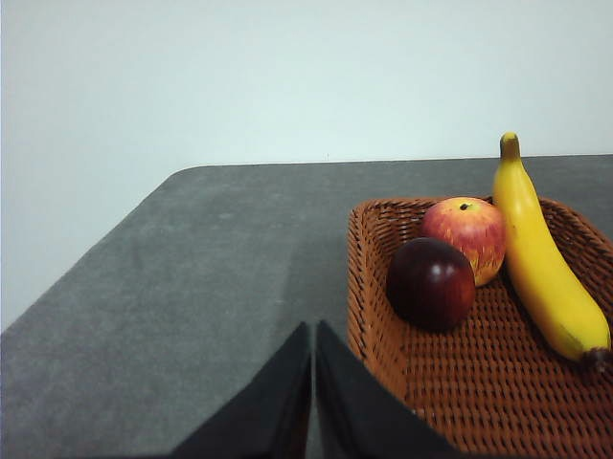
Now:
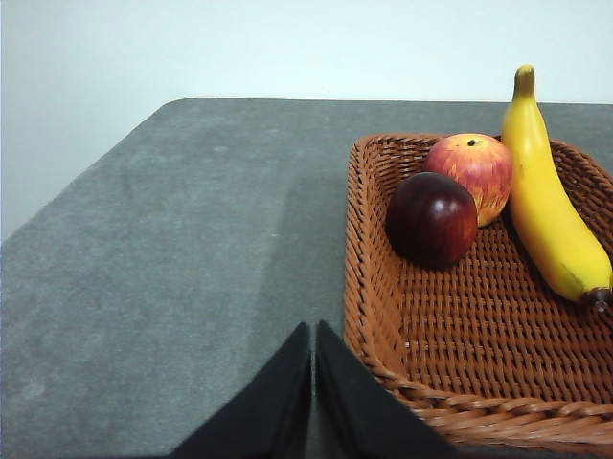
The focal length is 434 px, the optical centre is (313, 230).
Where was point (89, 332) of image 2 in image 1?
[100, 409]
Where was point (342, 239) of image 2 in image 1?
[344, 306]
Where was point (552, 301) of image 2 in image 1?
[554, 361]
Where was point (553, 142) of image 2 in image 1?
[543, 201]
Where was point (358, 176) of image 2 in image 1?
[357, 243]
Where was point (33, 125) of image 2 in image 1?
[46, 198]
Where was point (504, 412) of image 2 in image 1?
out of view
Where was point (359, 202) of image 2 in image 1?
[359, 269]
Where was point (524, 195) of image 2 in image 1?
[518, 255]
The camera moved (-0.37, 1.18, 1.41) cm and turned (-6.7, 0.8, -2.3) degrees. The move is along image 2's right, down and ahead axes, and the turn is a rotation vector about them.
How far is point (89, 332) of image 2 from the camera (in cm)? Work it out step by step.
Match in image 1: (100, 409)
Lens distortion: small
Corrected for the turn = (100, 409) rotated by (6.7, -0.8, 2.3) degrees = (95, 345)
Shift in y = 345 - 332 = 13 px
Pixels from centre = 345 - 230 = 115 px
Depth = (focal length * move down - pixels from centre * move ahead) / shift = (434 * 1.18 - 115 * 1.41) / 13 = (512.12 - 162.15) / 13 = 349.97 / 13 = 26.9 cm
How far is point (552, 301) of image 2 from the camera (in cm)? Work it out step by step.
Match in image 1: (554, 361)
Lens distortion: small
Corrected for the turn = (554, 361) rotated by (6.7, -0.8, 2.3) degrees = (535, 316)
Shift in x = 535 - 552 = -17 px
Pixels from centre = 535 - 313 = 222 px
Depth = (focal length * move right - pixels from centre * move ahead) / shift = (434 * (-0.37) - 222 * 1.41) / (-17) = (-160.58 - 313.02) / (-17) = -473.6 / (-17) = 27.9 cm
